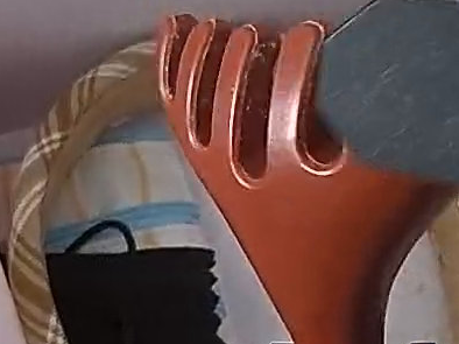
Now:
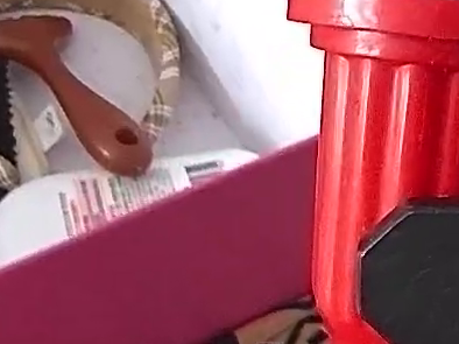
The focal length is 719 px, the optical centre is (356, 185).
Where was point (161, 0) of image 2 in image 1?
out of view
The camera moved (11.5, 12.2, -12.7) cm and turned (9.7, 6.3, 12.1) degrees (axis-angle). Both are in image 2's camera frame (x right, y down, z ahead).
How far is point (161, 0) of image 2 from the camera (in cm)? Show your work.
Match in image 1: out of view, so can't triangulate
Depth ≈ 35.7 cm
